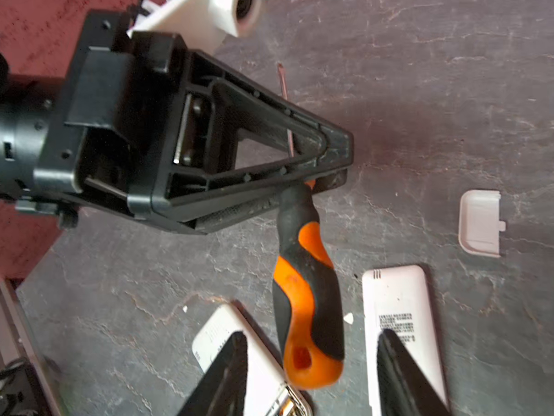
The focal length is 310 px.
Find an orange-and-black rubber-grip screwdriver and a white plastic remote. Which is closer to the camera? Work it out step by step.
Orange-and-black rubber-grip screwdriver: pixel (304, 286), depth ≈ 10.9 cm
White plastic remote: pixel (215, 330), depth ≈ 30.5 cm
Compare the depths: 10.9 < 30.5
Closer to the camera: orange-and-black rubber-grip screwdriver
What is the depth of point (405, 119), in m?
0.363
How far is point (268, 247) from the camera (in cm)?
34.9
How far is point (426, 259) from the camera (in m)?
0.275
